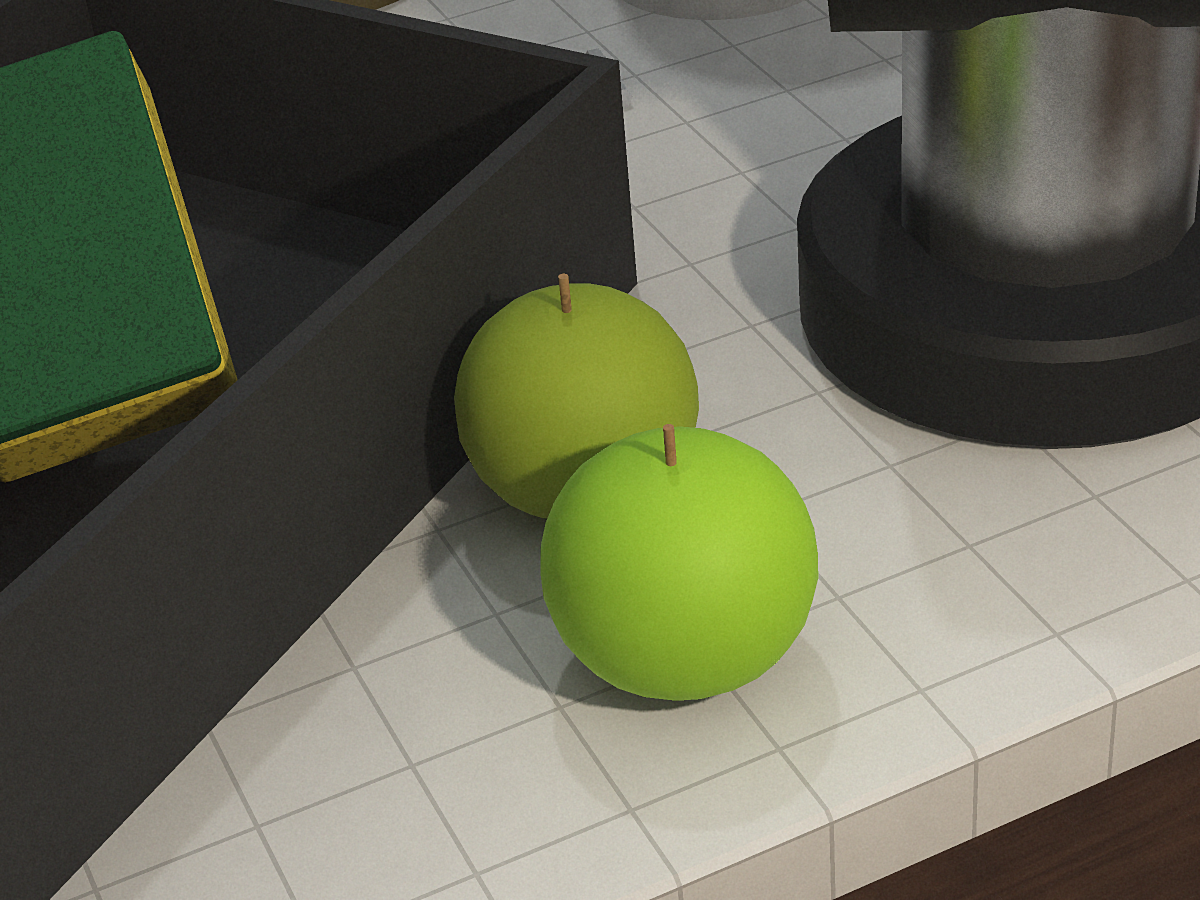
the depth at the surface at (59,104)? 575 mm
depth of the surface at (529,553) 591 mm
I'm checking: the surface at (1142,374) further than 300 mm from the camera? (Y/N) Y
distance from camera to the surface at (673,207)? 718 mm
